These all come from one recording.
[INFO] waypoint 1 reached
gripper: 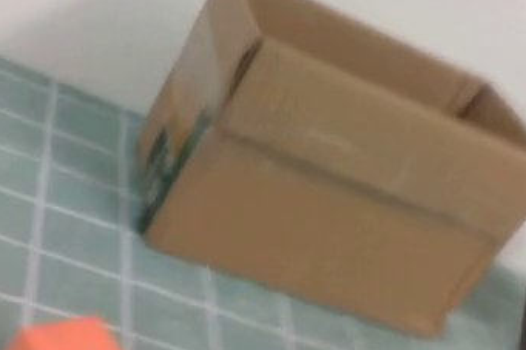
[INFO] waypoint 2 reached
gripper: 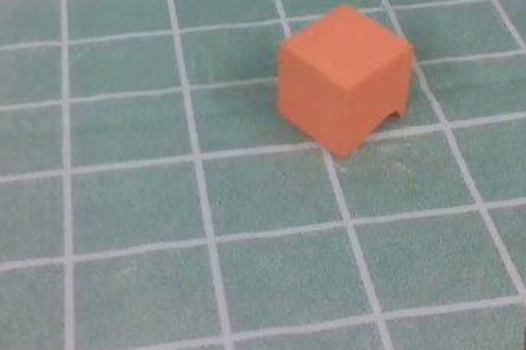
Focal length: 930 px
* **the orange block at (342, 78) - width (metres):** 0.051
